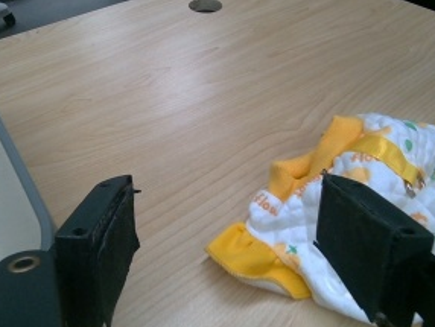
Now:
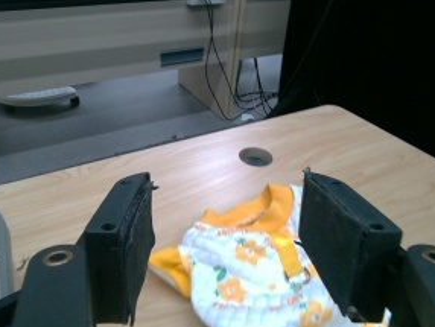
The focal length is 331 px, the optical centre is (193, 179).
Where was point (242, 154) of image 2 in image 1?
[192, 5]
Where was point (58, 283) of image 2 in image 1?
on the gripper
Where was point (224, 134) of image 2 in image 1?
out of view
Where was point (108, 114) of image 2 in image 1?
hidden
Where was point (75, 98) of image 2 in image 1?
[8, 15]
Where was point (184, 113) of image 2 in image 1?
hidden
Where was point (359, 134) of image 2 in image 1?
out of view
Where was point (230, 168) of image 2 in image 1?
[181, 17]
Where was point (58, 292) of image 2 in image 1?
on the gripper
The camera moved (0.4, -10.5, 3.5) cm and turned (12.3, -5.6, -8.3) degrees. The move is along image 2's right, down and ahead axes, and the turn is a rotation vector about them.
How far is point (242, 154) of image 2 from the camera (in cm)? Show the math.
In image 1: (192, 5)
Lens distortion: small
With the camera's turn undone = (192, 5) rotated by (-12.3, 5.6, 8.3) degrees = (242, 90)
Disparity in y = 90 − 154 = -64 px
Pixels from centre = 90 − 179 = -89 px
Depth = (focal length × move down − pixels from centre × move ahead) ÷ disparity = (331 × (-10.5) − (-89) × 3.5) ÷ (-64) = (-3475.5 − (-311.5)) ÷ (-64) = -3164 ÷ (-64) = 49.4 cm
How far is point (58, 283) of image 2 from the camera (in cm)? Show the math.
In image 1: it moves with the camera, so can't triangulate
Depth by eye ≈ 5.9 cm
